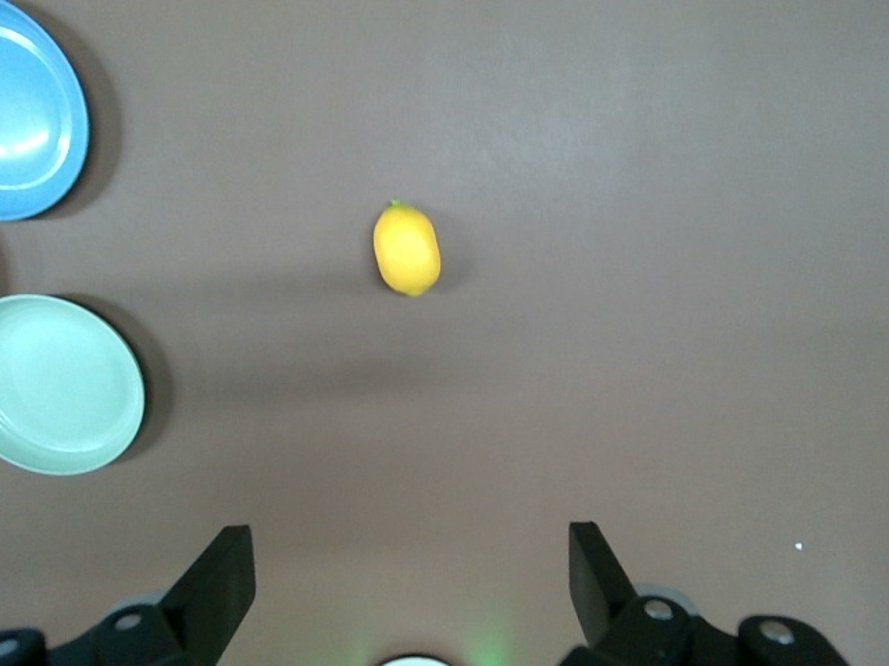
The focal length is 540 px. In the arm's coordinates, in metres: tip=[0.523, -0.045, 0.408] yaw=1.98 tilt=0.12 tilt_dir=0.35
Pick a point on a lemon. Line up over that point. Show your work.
Lemon: at (406, 243)
Going straight down, the gripper lands at: (436, 300)
Offset right in the picture ≈ -0.025 m
Offset up in the picture ≈ 0.063 m
Picture right, in the arm's axes = (cos(yaw), sin(yaw)) = (cos(1.98), sin(1.98)) = (-0.398, 0.917)
Picture up, in the arm's axes = (-sin(yaw), cos(yaw)) = (-0.917, -0.398)
Move = offset right * picture right + offset up * picture up = -0.025 * (-0.398, 0.917) + 0.063 * (-0.917, -0.398) = (-0.048, -0.048) m
Target = tip + move = (0.523, -0.045) + (-0.048, -0.048) = (0.475, -0.093) m
Length of the move = sqrt((-0.048)^2 + (-0.048)^2) = 0.068 m
Already lined up (within 0.02 m)? 0.068 >= 0.02, so no
